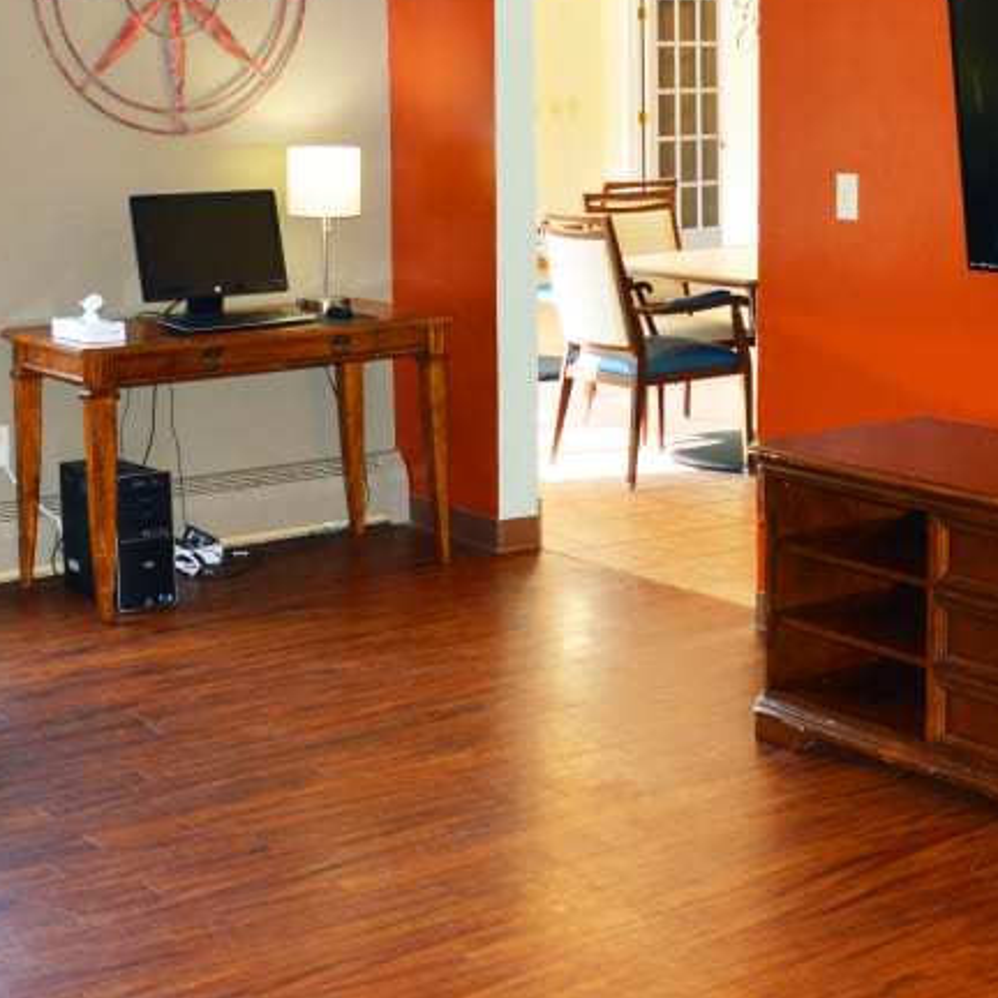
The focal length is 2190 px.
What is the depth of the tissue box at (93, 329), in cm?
605.7
